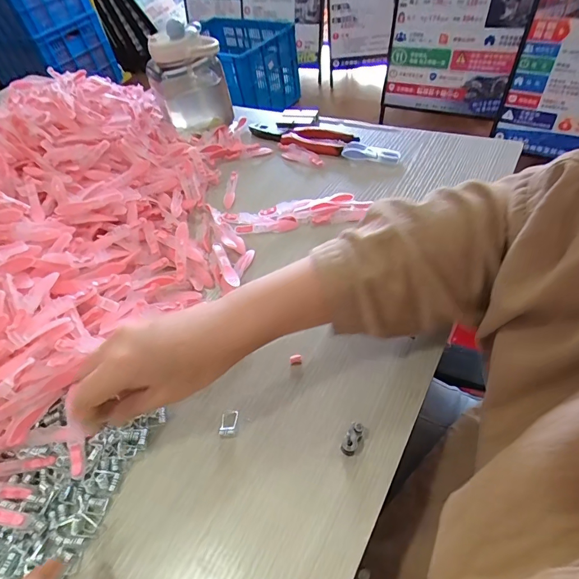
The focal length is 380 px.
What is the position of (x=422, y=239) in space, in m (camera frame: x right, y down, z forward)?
(0.093, -0.035, 0.266)

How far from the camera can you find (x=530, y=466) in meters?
0.196

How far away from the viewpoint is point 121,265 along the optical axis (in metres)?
0.439

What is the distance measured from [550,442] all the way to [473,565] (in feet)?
0.274

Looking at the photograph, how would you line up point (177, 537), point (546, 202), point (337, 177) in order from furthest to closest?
point (337, 177), point (177, 537), point (546, 202)

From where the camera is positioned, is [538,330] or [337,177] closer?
[538,330]

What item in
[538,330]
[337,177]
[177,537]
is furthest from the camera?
[337,177]

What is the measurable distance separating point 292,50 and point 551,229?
250.5 centimetres

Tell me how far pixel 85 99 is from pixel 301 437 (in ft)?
2.048

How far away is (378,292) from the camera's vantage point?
275 mm

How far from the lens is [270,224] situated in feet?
1.569

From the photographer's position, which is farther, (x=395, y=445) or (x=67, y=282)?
(x=67, y=282)

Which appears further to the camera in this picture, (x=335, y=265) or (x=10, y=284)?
(x=10, y=284)

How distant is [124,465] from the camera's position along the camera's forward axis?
0.313 m

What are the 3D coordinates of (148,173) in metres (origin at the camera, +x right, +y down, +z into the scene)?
(-0.211, -0.173, 0.565)

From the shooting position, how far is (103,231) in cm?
49.3

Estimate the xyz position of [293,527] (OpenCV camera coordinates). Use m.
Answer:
(0.003, 0.170, 0.271)

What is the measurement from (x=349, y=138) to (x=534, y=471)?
49.7cm

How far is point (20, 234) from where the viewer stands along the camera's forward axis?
0.445 m

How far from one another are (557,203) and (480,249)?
0.168 feet

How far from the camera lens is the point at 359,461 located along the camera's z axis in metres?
0.291

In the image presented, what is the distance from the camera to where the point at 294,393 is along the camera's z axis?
33.4 cm

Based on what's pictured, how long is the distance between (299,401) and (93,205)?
37.0 cm
